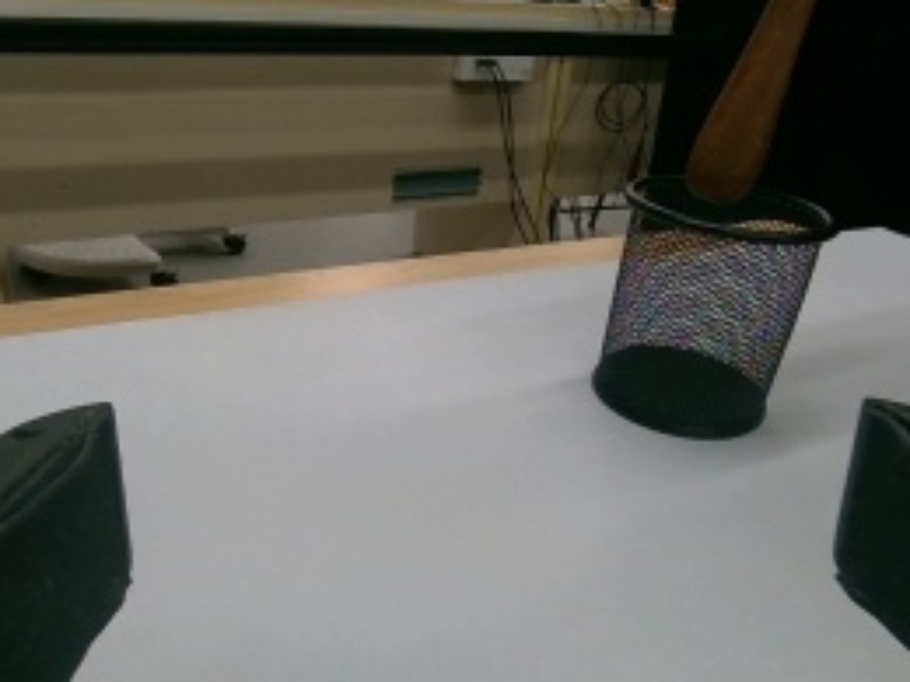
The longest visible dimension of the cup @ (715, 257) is 11.0 centimetres.
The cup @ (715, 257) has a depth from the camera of 30.6 centimetres.
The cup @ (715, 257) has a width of 7.5 centimetres.
